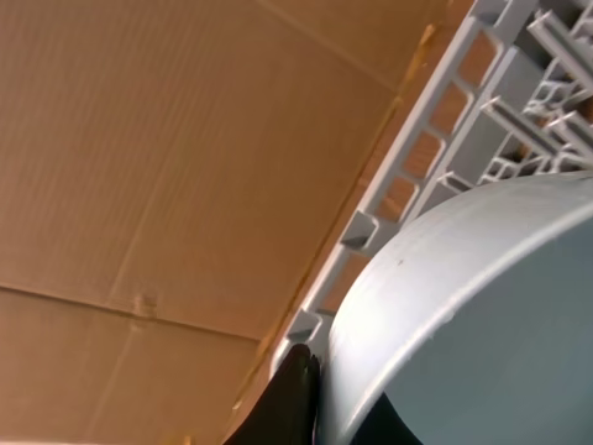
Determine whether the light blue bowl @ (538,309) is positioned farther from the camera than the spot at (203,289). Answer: No
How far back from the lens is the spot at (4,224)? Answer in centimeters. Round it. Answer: 41 cm
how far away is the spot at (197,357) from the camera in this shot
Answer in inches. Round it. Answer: 21 in
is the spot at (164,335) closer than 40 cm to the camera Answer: No
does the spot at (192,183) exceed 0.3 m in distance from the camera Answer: Yes
